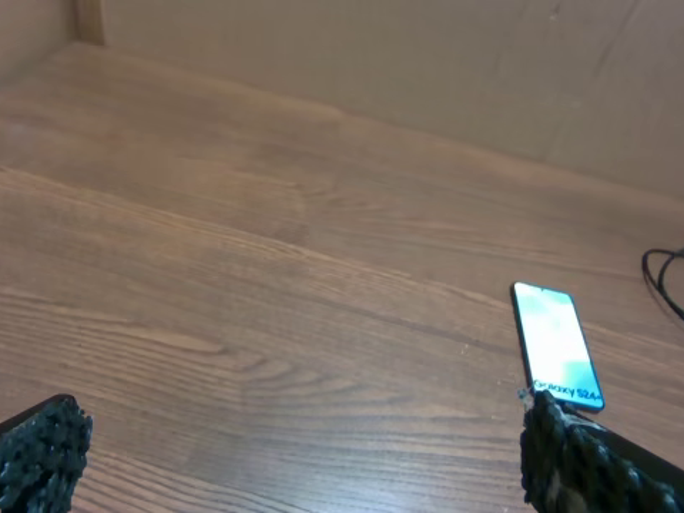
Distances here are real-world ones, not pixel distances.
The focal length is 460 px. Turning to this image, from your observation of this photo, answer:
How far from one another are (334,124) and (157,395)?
548 millimetres

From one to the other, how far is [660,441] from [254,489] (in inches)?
16.02

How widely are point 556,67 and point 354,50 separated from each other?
322mm

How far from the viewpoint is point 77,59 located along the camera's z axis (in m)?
0.768

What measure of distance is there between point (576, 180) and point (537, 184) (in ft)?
0.306

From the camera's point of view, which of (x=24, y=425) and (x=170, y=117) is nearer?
(x=24, y=425)

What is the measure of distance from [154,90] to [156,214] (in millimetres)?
313

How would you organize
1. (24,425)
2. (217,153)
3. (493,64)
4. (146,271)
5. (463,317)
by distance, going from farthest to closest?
(493,64), (217,153), (463,317), (146,271), (24,425)

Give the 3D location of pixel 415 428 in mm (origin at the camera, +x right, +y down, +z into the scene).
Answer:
(66, 158, 429)

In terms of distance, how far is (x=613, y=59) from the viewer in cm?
73.3

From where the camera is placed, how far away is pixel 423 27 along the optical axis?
0.735 meters

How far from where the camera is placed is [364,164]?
2.373 feet

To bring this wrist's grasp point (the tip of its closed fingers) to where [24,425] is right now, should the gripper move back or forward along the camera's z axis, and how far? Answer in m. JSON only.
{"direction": "back", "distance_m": 0.021}

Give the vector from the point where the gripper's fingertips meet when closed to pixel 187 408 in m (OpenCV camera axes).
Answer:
(-0.126, 0.097, 0.295)

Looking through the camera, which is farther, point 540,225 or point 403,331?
point 540,225

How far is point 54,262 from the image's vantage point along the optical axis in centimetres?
46.2

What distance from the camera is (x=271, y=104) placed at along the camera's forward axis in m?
0.793

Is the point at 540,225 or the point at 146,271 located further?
the point at 540,225

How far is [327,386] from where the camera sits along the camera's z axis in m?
0.436

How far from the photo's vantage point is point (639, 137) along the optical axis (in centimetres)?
80.9

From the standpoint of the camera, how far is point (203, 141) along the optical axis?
673mm

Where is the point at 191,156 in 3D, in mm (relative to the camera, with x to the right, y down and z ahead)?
(-213, -142, 642)

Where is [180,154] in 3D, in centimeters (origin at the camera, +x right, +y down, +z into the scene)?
(-22.9, -14.4, 63.9)

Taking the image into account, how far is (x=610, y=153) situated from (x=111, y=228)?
0.810m

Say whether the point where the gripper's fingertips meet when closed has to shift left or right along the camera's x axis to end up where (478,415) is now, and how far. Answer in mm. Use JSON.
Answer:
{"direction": "right", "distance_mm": 138}

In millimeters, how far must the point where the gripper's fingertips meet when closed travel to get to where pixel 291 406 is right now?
337

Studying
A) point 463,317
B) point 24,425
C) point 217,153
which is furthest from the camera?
point 217,153
